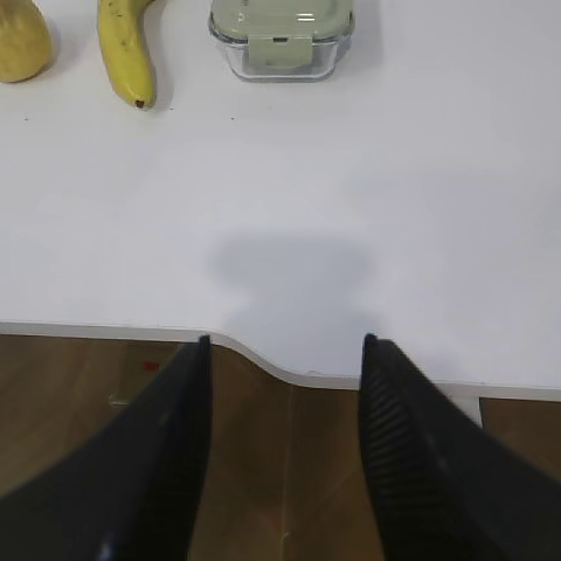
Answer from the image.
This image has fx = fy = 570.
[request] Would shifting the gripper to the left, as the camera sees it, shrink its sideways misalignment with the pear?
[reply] yes
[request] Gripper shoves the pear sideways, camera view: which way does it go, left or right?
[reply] left
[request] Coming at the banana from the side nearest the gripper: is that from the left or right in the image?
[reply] right
